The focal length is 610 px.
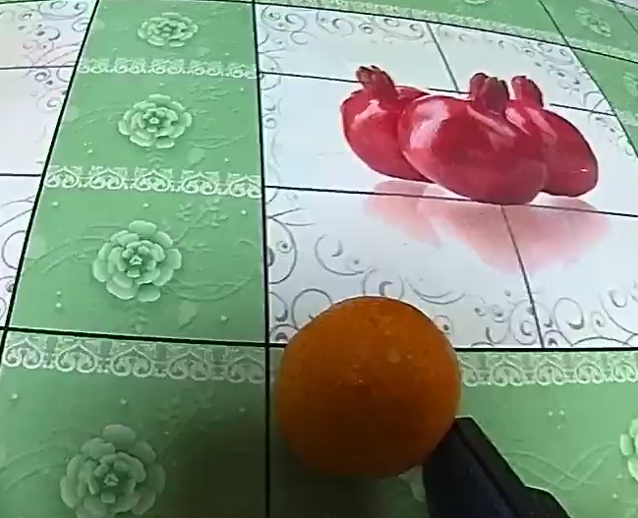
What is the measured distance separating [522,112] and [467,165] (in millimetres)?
41

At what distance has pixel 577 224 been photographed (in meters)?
0.170

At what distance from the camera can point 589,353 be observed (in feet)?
0.471

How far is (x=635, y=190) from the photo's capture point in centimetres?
18.5

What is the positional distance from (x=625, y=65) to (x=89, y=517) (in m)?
0.265

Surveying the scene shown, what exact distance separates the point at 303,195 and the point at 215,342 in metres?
0.049

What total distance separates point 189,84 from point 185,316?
0.083 meters

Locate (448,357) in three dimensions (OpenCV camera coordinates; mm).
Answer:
(23, 17, 104)

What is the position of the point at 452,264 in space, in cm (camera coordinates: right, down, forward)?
(3.4, 0.1, 15.2)

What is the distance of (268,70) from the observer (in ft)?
0.618

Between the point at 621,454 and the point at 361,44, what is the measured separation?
0.509 feet

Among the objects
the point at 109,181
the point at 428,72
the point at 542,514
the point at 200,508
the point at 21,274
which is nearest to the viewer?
the point at 542,514

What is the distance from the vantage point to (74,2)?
0.200m

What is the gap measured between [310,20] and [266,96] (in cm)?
5.2

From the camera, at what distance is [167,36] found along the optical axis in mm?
193

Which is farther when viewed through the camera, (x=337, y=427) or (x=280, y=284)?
(x=280, y=284)

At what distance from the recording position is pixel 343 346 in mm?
100

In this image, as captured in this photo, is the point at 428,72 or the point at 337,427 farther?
the point at 428,72

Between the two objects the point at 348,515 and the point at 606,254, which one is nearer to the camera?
the point at 348,515

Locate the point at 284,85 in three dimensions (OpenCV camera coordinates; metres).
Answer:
(-0.009, -0.054, 0.184)

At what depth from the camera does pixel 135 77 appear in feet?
0.579

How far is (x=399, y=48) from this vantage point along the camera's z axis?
209 mm

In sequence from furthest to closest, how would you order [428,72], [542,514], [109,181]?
[428,72], [109,181], [542,514]
